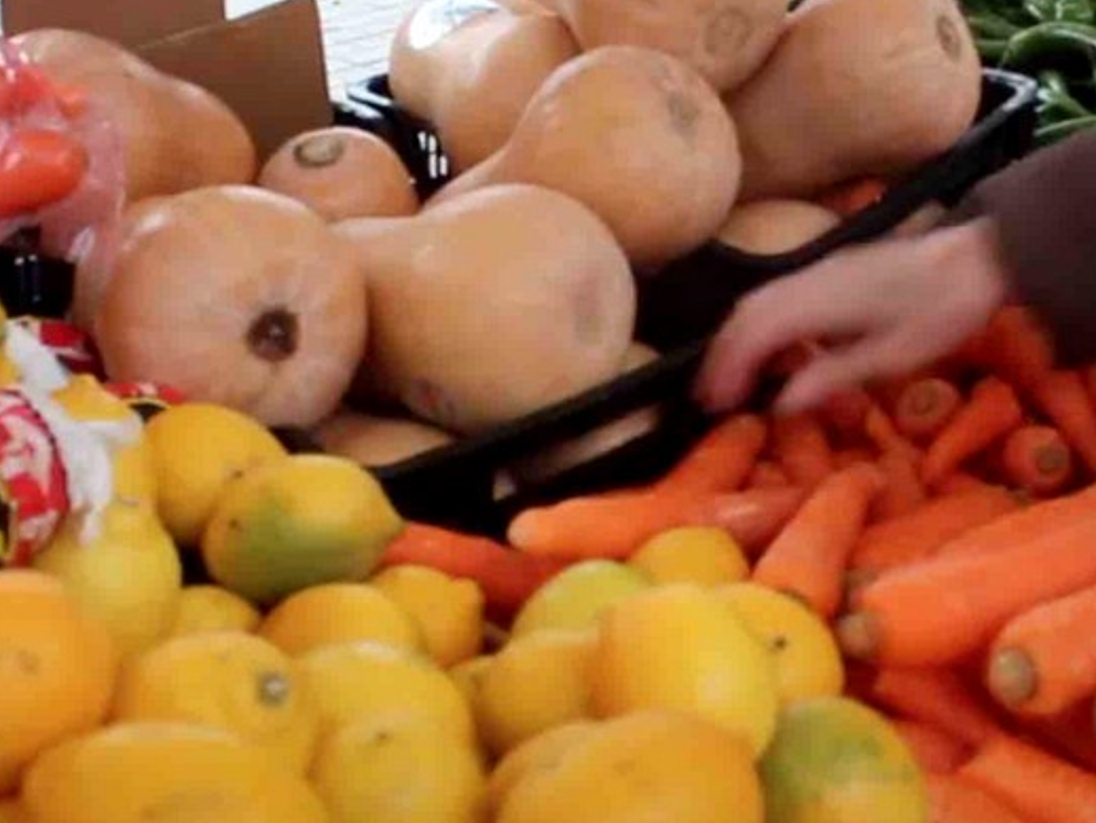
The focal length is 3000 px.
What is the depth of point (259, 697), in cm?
109.9
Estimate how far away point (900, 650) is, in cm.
140.3
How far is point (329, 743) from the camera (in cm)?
112.6
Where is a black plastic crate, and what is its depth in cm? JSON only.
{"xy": [661, 326], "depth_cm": 170.3}
